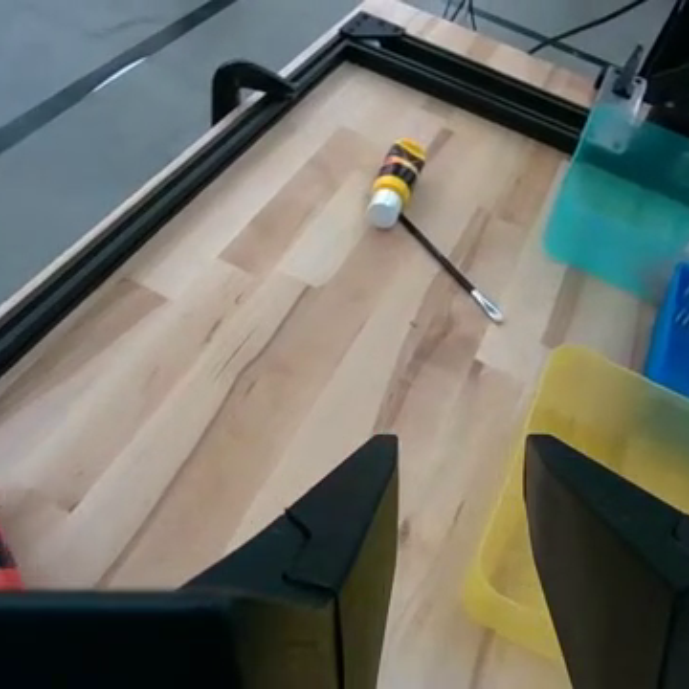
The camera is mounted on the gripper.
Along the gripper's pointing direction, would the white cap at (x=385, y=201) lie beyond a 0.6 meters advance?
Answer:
No
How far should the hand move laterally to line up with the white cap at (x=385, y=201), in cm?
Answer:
About 3.2 centimeters to the left.
